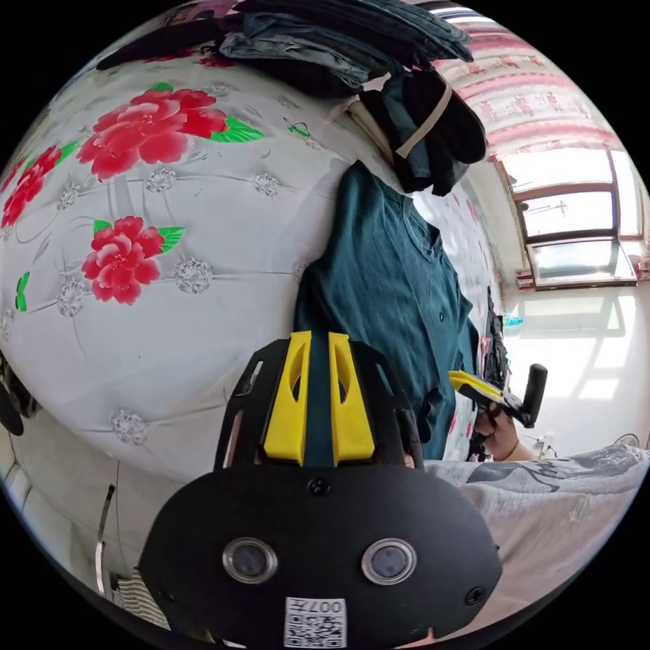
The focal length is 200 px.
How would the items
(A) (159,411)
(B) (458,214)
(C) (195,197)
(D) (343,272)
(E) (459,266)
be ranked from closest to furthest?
(A) (159,411), (C) (195,197), (D) (343,272), (E) (459,266), (B) (458,214)

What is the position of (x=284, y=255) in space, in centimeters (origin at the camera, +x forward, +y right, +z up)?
(25.6, -5.5, 9.5)

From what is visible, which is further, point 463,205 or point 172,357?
point 463,205

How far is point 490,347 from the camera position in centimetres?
106.1

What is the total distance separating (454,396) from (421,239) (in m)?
0.516

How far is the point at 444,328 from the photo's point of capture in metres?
0.525

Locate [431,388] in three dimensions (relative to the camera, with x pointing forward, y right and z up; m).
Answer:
(0.448, 0.276, -0.162)

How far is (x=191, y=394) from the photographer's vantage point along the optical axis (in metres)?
0.171

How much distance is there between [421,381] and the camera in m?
0.415

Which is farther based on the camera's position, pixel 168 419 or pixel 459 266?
pixel 459 266

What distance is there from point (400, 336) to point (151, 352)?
15.51 inches

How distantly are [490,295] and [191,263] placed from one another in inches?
74.66

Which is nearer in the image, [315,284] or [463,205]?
[315,284]

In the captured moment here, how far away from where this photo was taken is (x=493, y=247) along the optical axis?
194.4cm

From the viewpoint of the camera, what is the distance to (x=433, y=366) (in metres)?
0.447

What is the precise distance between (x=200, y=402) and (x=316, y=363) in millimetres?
148

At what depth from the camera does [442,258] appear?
57.7 cm

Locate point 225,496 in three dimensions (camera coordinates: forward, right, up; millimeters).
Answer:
(39, -29, -49)

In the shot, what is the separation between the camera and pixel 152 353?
15.2 centimetres

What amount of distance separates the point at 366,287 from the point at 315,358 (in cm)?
15.8

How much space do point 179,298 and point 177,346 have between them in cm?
5.1

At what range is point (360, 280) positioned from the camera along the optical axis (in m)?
0.324

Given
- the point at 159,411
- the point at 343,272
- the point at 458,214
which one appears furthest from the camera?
the point at 458,214
